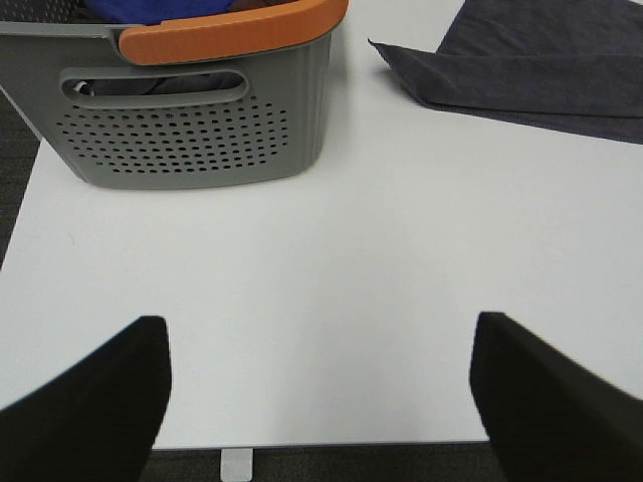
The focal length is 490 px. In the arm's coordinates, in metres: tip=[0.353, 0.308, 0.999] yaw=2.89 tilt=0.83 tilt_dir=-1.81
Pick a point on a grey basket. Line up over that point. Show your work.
Grey basket: pixel (255, 131)
Spot straight below the gripper: (317, 428)
Offset right in the picture ≈ -0.049 m
Offset up in the picture ≈ 0.210 m
Picture right, in the arm's axes = (cos(yaw), sin(yaw)) = (cos(2.89), sin(2.89)) = (-0.969, 0.249)
Picture up, in the arm's axes = (-sin(yaw), cos(yaw)) = (-0.249, -0.969)
Move = offset right * picture right + offset up * picture up = -0.049 * (-0.969, 0.249) + 0.210 * (-0.249, -0.969) = (-0.005, -0.216) m
Goal = tip + move = (0.353, 0.308) + (-0.005, -0.216) = (0.348, 0.092) m
Distance to move = sqrt((-0.005)^2 + (-0.216)^2) = 0.216 m
Lined up before the move (within 0.02 m)? 0.216 >= 0.02, so no
